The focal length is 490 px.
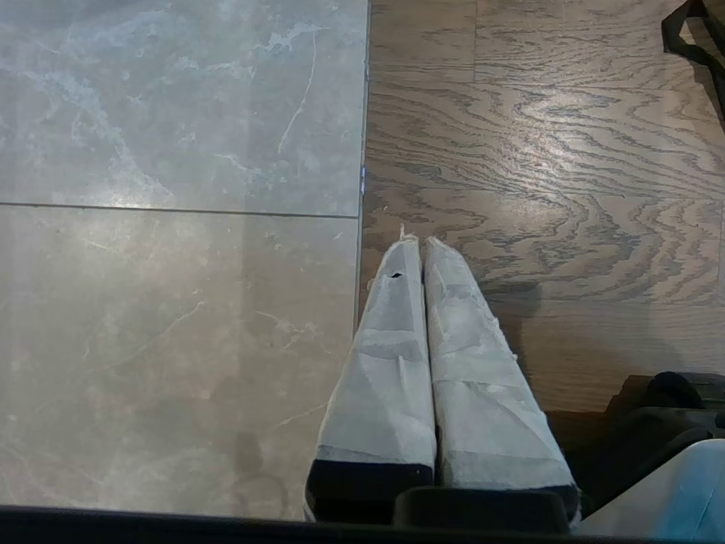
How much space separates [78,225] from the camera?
63.0cm

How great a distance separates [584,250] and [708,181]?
0.553 ft

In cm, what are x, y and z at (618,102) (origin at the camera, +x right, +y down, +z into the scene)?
(31.0, -20.4, 58.5)

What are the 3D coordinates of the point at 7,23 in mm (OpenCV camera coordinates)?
(-444, -312, 633)

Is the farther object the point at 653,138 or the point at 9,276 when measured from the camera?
the point at 9,276

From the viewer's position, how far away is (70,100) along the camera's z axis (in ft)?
2.062

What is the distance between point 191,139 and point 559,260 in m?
0.476

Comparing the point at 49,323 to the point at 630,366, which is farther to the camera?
the point at 49,323

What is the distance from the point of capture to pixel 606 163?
588mm

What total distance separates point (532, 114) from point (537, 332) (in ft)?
0.870

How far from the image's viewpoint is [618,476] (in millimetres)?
417

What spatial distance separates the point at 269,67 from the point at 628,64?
434 millimetres

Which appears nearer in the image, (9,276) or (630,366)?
(630,366)

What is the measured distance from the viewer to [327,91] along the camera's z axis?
1.991 ft

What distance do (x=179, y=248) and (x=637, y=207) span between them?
0.563 meters

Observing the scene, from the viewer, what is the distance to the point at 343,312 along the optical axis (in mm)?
606

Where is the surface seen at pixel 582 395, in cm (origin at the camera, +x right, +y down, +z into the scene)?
(27.2, 15.2, 59.5)

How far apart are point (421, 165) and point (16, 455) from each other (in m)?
0.647

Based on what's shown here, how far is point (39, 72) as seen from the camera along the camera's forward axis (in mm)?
631

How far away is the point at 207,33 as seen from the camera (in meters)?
0.615

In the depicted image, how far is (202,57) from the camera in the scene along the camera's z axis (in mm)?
616
